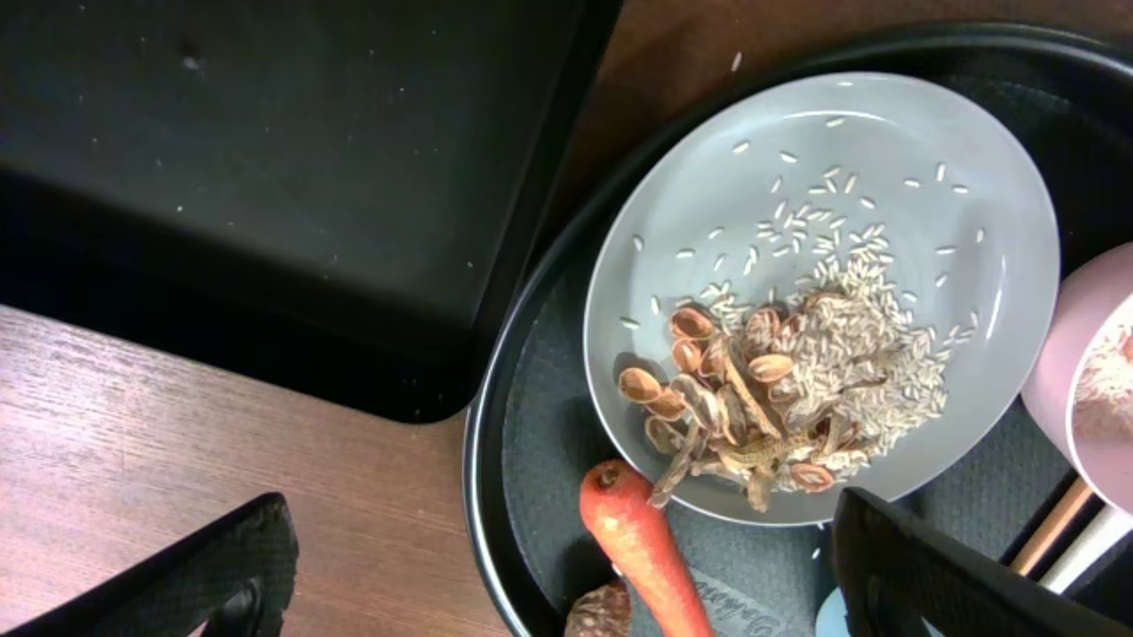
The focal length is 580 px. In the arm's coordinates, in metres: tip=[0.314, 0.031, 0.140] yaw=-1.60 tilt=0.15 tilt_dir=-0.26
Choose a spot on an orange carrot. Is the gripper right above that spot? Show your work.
Orange carrot: at (627, 524)
Going straight down, the gripper lands at: (553, 297)
Gap right in the picture ≈ 0.032 m
Gap up in the picture ≈ -0.095 m
Picture right, in the arm's axes = (cos(yaw), sin(yaw)) = (cos(-1.60), sin(-1.60)) = (-0.029, -1.000)
Picture up, in the arm's axes = (-sin(yaw), cos(yaw)) = (1.000, -0.029)
Move = gap right · picture right + gap up · picture up = 0.032 · (-0.029, -1.000) + (-0.095) · (1.000, -0.029) = (-0.096, -0.029) m
Goal = tip + move = (0.314, 0.031) + (-0.096, -0.029) = (0.218, 0.002) m
Distance to move = √((-0.096)² + (-0.029)²) = 0.100 m
Lined up (within 0.02 m)? 0.100 ≥ 0.02, so no
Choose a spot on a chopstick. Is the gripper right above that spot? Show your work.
Chopstick: at (1075, 498)
Going straight down, the gripper lands at: (553, 297)
Gap right in the picture ≈ 0.253 m
Gap up in the picture ≈ -0.102 m
Picture right, in the arm's axes = (cos(yaw), sin(yaw)) = (cos(-1.60), sin(-1.60)) = (-0.029, -1.000)
Picture up, in the arm's axes = (-sin(yaw), cos(yaw)) = (1.000, -0.029)
Move = gap right · picture right + gap up · picture up = 0.253 · (-0.029, -1.000) + (-0.102) · (1.000, -0.029) = (-0.109, -0.250) m
Goal = tip + move = (0.314, 0.031) + (-0.109, -0.250) = (0.205, -0.219) m
Distance to move = √((-0.109)² + (-0.250)²) = 0.273 m
Lined up (within 0.02 m)? 0.273 ≥ 0.02, so no
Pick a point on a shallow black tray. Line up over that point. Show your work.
Shallow black tray: at (1048, 78)
Going straight down, the gripper lands at: (553, 297)
Gap right in the picture ≈ 0.181 m
Gap up in the picture ≈ 0.084 m
Picture right, in the arm's axes = (cos(yaw), sin(yaw)) = (cos(-1.60), sin(-1.60)) = (-0.029, -1.000)
Picture up, in the arm's axes = (-sin(yaw), cos(yaw)) = (1.000, -0.029)
Move = gap right · picture right + gap up · picture up = 0.181 · (-0.029, -1.000) + 0.084 · (1.000, -0.029) = (0.079, -0.183) m
Goal = tip + move = (0.314, 0.031) + (0.079, -0.183) = (0.393, -0.152) m
Distance to move = √(0.079² + (-0.183)²) = 0.199 m
Lined up to begin with (within 0.02 m)? 0.199 ≥ 0.02, so no
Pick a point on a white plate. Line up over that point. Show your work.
White plate: at (878, 124)
Going straight down, the gripper lands at: (553, 297)
Gap right in the picture ≈ 0.121 m
Gap up in the picture ≈ 0.068 m
Picture right, in the arm's axes = (cos(yaw), sin(yaw)) = (cos(-1.60), sin(-1.60)) = (-0.029, -1.000)
Picture up, in the arm's axes = (-sin(yaw), cos(yaw)) = (1.000, -0.029)
Move = gap right · picture right + gap up · picture up = 0.121 · (-0.029, -1.000) + 0.068 · (1.000, -0.029) = (0.064, -0.123) m
Goal = tip + move = (0.314, 0.031) + (0.064, -0.123) = (0.378, -0.092) m
Distance to move = √(0.064² + (-0.123)²) = 0.139 m
Lined up to begin with (within 0.02 m)? 0.139 ≥ 0.02, so no
